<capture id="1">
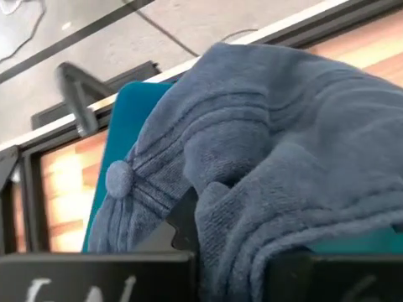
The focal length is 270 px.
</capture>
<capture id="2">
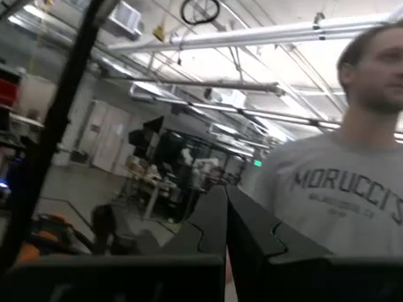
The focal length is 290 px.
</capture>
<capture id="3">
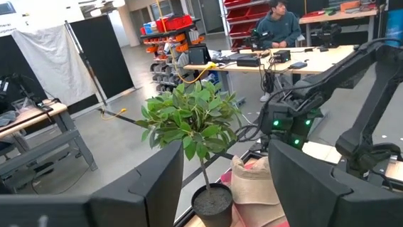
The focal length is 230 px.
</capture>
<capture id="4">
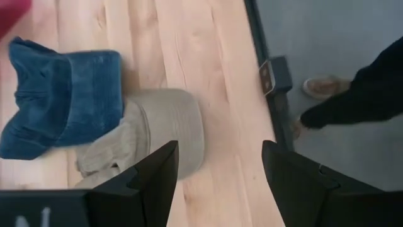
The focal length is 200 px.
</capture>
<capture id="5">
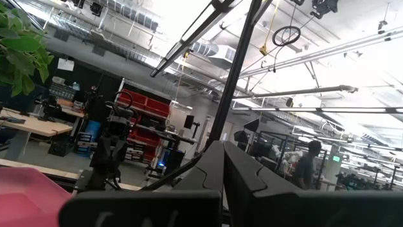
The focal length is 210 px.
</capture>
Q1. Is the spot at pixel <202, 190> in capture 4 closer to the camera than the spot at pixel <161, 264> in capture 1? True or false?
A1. false

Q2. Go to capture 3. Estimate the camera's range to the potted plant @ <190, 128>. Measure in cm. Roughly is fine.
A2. 49 centimetres

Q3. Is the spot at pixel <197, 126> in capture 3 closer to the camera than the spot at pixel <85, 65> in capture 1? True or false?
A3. true

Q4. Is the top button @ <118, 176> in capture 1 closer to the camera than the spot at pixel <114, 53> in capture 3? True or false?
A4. true

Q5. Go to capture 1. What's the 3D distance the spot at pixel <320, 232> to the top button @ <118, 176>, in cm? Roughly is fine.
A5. 8 centimetres

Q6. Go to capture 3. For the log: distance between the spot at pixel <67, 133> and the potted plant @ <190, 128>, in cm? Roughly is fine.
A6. 256 centimetres

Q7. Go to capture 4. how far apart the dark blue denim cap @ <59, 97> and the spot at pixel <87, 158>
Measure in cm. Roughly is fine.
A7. 10 centimetres

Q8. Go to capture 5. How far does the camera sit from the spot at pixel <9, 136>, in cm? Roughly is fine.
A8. 205 centimetres

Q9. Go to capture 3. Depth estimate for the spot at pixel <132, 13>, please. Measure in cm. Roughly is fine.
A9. 517 centimetres

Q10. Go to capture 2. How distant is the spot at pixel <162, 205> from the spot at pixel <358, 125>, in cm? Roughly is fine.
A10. 532 centimetres

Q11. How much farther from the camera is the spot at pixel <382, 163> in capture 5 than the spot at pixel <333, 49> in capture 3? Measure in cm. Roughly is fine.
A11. 230 centimetres

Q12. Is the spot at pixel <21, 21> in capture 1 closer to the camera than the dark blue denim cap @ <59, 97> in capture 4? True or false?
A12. false

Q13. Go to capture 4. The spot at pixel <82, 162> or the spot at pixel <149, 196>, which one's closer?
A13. the spot at pixel <149, 196>

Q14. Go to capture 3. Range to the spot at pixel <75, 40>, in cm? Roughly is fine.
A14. 425 centimetres

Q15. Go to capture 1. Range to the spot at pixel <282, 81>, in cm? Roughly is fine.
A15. 12 centimetres

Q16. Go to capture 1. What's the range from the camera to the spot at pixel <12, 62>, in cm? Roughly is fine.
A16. 168 centimetres

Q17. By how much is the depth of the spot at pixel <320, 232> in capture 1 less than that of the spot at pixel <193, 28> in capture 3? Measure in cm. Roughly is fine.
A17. 321 centimetres

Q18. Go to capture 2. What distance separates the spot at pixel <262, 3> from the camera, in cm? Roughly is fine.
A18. 314 centimetres

